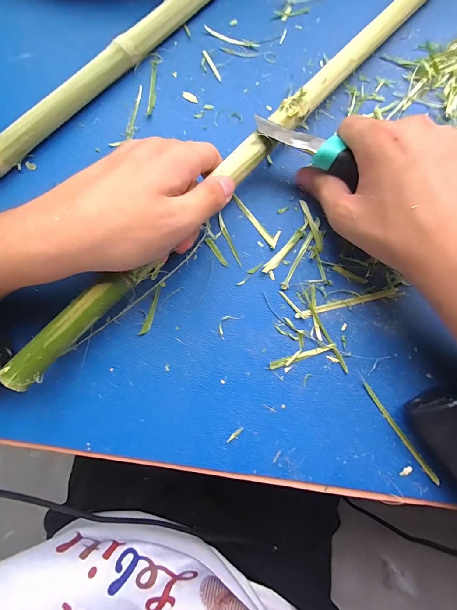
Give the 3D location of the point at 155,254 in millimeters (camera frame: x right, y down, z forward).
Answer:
(-45, -32, 186)

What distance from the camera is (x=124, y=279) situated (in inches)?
7.99

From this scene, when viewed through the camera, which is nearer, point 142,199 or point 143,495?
point 142,199

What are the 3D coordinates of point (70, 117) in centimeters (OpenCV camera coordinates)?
(-13.9, -16.5, 25.2)

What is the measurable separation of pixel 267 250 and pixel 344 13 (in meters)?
0.248

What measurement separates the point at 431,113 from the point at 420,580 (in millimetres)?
1294

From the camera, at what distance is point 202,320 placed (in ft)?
0.791

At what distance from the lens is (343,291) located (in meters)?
0.247

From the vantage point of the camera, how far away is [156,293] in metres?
0.239

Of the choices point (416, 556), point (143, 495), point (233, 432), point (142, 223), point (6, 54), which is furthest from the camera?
point (416, 556)

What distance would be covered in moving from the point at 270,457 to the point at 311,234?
17.2cm

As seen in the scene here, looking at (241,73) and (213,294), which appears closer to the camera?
(213,294)

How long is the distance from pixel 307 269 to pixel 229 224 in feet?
0.240

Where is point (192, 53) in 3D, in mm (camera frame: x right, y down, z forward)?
(-34, -236, 268)

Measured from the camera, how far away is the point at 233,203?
25.1 cm

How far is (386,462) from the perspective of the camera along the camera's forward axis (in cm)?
23.5

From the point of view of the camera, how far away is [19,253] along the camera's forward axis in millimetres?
161

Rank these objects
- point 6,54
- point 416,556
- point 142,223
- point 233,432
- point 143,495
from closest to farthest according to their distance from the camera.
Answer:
1. point 142,223
2. point 233,432
3. point 6,54
4. point 143,495
5. point 416,556

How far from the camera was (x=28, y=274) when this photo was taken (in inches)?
6.68

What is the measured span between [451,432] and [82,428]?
0.247 meters

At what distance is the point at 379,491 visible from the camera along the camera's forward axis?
23.2 centimetres

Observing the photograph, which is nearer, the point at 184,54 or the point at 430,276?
the point at 430,276

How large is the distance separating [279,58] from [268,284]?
0.215 m
